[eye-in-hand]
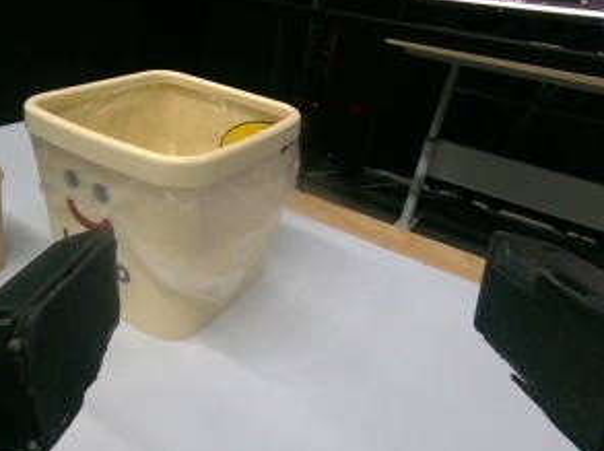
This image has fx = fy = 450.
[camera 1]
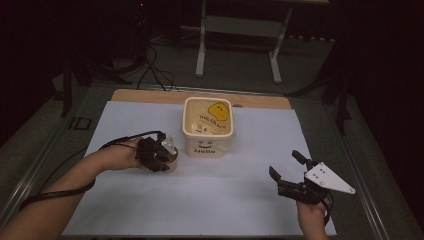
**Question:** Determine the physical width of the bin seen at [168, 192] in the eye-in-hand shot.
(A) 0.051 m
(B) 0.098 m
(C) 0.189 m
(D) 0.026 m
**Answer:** (C) 0.189 m

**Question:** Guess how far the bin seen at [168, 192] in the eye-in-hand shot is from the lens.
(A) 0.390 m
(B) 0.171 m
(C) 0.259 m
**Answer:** (C) 0.259 m

